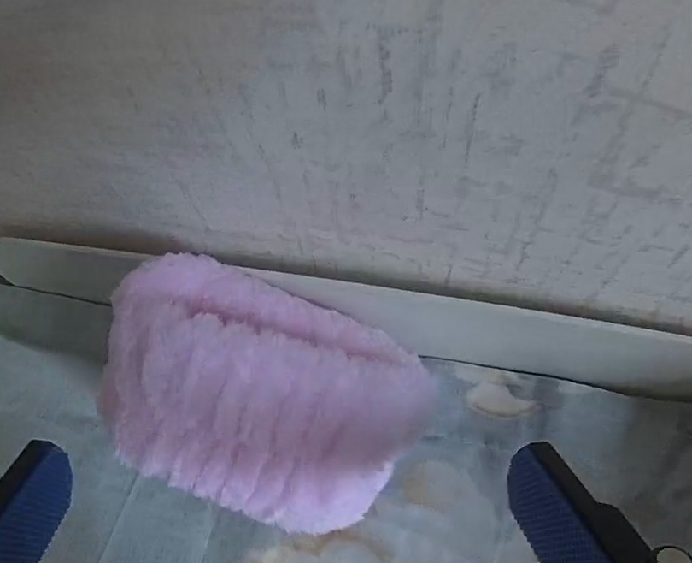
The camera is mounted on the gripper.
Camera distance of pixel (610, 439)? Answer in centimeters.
About 11.8 centimeters.
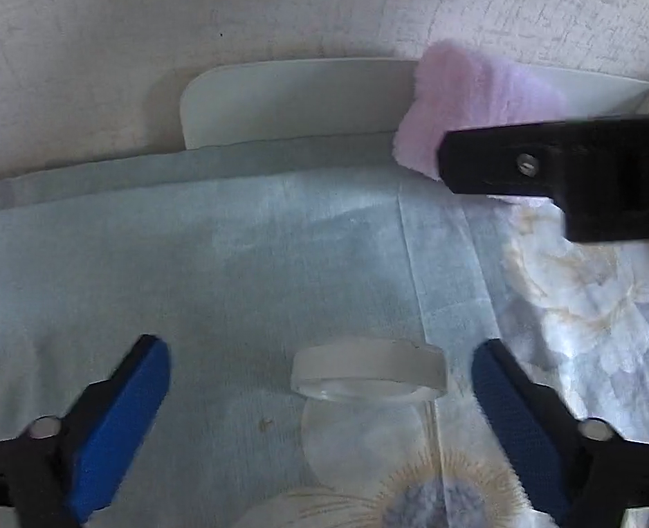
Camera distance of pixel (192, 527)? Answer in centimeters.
About 11.4 centimeters.
